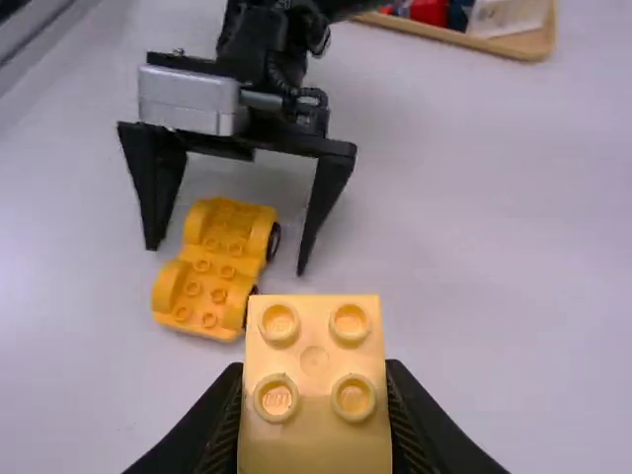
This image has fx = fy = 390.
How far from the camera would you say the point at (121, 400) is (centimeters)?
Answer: 22 centimeters
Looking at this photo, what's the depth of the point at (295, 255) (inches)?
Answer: 11 inches
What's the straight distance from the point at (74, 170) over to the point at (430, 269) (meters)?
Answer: 0.28 meters
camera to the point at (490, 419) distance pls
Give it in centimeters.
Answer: 23 centimeters
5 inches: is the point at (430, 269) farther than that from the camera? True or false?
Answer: true
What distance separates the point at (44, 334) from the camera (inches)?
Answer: 9 inches
